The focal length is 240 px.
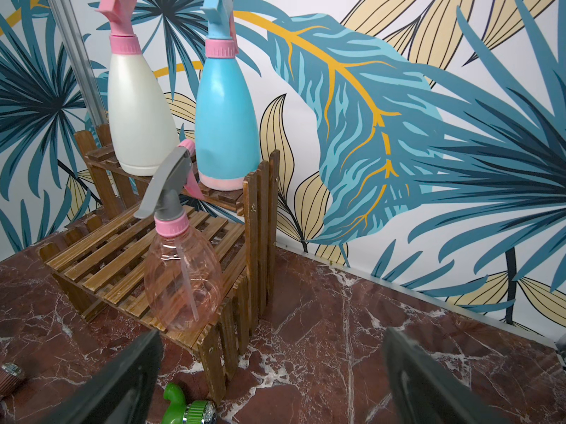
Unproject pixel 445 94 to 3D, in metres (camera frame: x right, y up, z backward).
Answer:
(0.254, 0.173, -0.386)

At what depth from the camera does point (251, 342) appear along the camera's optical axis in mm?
429

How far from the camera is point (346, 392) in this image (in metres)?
0.384

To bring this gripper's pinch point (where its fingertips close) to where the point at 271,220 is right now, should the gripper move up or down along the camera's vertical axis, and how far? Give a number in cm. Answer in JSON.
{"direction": "up", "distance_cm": 3.7}

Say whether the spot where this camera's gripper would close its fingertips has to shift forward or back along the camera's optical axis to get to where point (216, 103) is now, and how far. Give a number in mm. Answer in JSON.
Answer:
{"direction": "forward", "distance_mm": 157}

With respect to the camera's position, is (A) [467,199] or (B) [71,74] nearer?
(A) [467,199]

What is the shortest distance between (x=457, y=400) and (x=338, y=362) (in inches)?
16.02

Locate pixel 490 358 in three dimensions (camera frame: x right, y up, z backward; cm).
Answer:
(36.7, -24.3, -44.8)

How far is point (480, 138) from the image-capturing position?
397mm

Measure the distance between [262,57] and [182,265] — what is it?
1.306ft

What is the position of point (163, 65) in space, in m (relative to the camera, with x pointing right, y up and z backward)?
(-0.283, 0.321, -0.541)

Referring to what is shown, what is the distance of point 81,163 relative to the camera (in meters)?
0.688

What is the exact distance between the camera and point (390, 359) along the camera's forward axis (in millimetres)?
97

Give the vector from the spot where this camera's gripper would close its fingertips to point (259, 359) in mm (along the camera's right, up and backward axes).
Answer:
(-37, -185, -312)

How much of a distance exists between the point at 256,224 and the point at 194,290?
0.109 meters

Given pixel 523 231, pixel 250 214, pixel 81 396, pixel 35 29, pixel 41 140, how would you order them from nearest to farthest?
1. pixel 81 396
2. pixel 250 214
3. pixel 523 231
4. pixel 35 29
5. pixel 41 140

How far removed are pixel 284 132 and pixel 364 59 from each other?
0.622 feet

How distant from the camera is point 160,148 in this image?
0.306 m

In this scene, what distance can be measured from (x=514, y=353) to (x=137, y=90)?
0.726 metres

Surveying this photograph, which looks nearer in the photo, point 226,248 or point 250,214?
point 250,214

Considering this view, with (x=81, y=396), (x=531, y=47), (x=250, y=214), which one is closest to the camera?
(x=81, y=396)

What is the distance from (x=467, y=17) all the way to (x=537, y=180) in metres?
0.257

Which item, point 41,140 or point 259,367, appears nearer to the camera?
point 259,367

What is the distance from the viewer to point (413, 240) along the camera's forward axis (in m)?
0.520

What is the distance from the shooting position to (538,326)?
0.508 m

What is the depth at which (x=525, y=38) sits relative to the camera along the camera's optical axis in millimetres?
329

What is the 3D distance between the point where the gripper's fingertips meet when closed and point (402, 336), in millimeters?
49
